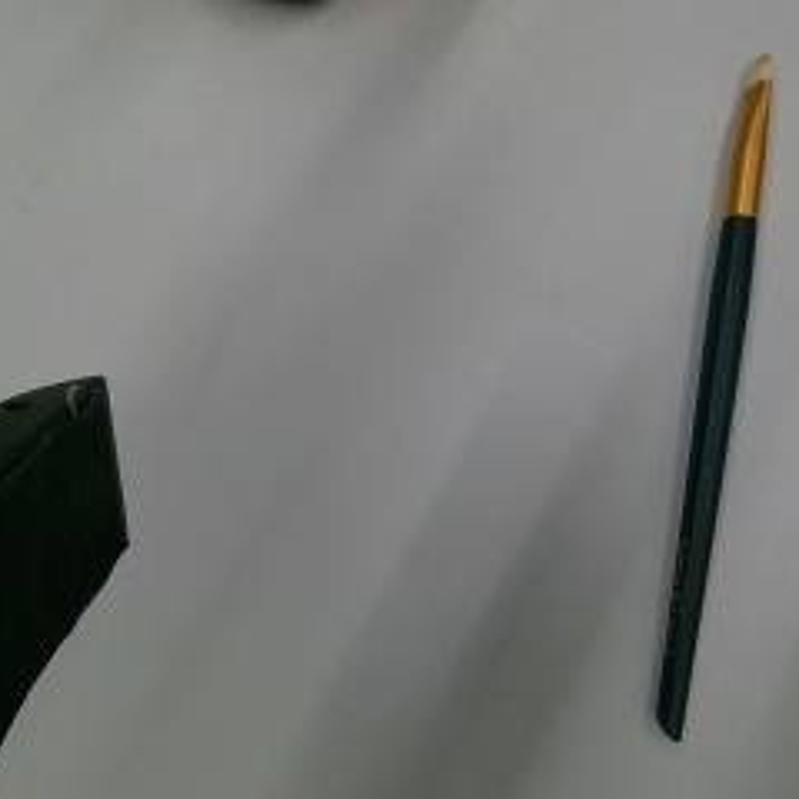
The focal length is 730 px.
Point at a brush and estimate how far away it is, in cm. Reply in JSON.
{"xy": [710, 451], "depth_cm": 15.3}
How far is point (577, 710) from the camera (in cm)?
14.7
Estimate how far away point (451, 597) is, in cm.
15.5
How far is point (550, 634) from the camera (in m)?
0.15
